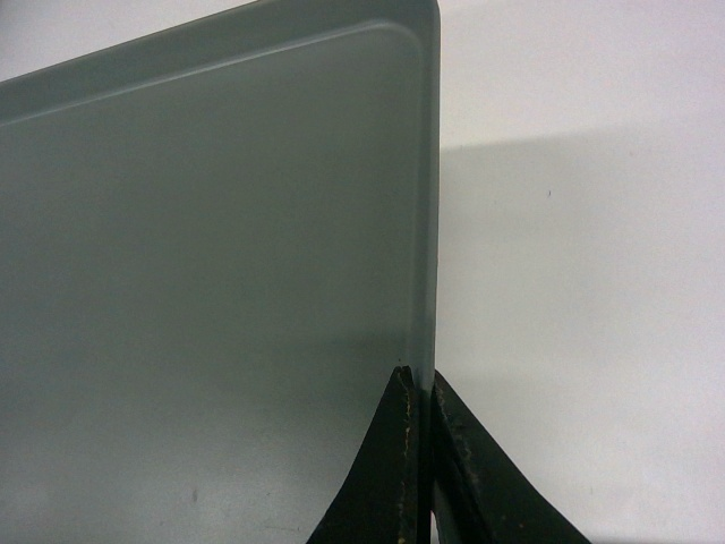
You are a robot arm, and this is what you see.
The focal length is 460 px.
What distance separates point (706, 160) from the camera (cm)? Just the number.
24.8

What is the Euclidean distance between point (619, 194) and point (573, 192) (cm)? Just the number.
2.3

At what distance from the camera does point (308, 62) appear (cm)? Just the number.
17.1

What is the distance between the camera and point (432, 280) (cm)? Just the number.
11.8

How far back from the lens is point (248, 173) (cm)? Just the number.
15.6

Please compare point (230, 435) and point (619, 194) and say which is nearer to the camera.
point (230, 435)

How far is point (573, 192) from where the picture was taken (cm)? Just the number.
26.1

